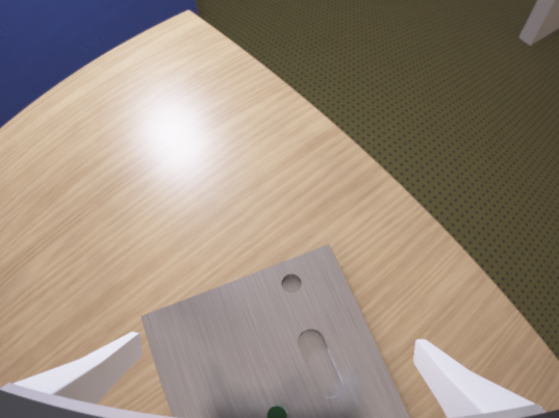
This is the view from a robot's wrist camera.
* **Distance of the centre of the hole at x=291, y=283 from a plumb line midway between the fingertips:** 1.9 inches
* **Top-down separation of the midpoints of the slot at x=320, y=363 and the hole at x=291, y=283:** 2.0 inches
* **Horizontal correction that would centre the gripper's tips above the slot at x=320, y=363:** 0.8 inches
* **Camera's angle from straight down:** 28 deg
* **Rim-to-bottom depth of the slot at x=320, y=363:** 0.3 inches
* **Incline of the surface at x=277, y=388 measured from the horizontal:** 0 deg
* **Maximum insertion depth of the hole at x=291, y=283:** 0.3 inches
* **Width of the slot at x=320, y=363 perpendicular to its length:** 0.6 inches
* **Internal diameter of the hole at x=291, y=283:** 0.5 inches
